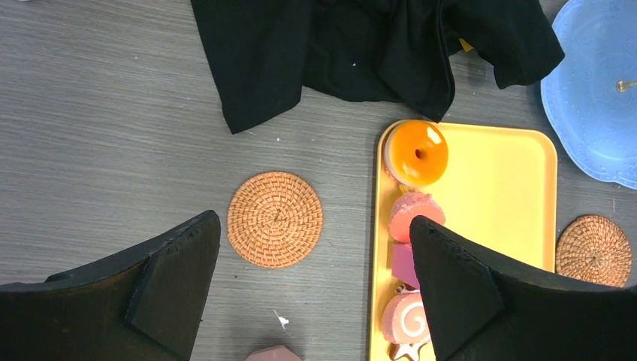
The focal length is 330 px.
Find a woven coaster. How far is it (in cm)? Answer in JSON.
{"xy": [275, 219], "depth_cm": 33.1}
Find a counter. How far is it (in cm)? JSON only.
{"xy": [113, 113], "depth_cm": 31.1}
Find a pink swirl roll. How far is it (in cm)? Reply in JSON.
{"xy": [404, 320], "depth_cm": 31.5}
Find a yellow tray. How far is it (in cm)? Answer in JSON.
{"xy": [496, 195], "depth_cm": 37.5}
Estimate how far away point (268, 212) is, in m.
0.330
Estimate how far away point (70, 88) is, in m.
0.305
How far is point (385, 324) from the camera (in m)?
0.328
